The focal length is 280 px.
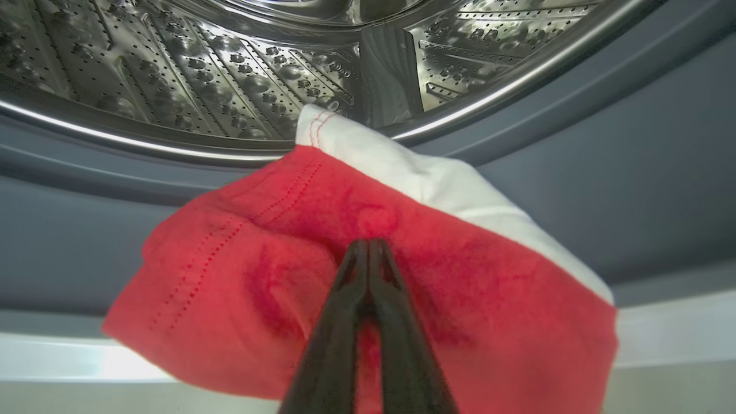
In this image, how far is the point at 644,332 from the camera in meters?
0.126

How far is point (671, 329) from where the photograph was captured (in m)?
0.120
